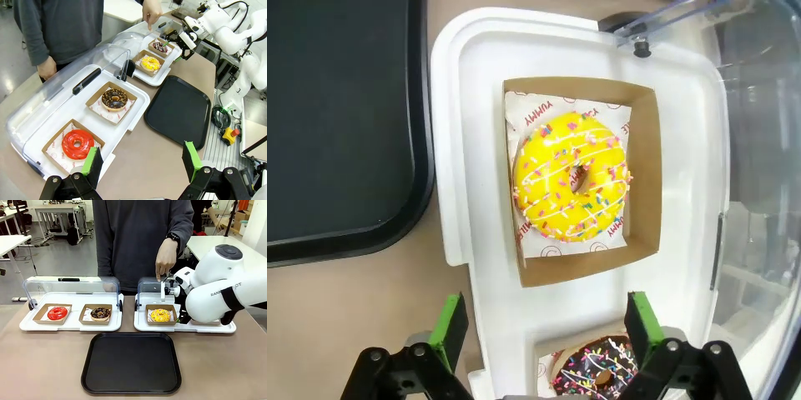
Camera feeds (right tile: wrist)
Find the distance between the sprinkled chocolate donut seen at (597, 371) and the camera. approximately 23.8 centimetres
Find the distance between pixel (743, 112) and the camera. approximately 33.6 centimetres
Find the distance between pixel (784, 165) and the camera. approximately 38.6 centimetres
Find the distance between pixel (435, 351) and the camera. approximately 10.1 centimetres
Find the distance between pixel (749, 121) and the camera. approximately 34.4 centimetres
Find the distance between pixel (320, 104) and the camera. approximately 16.8 centimetres
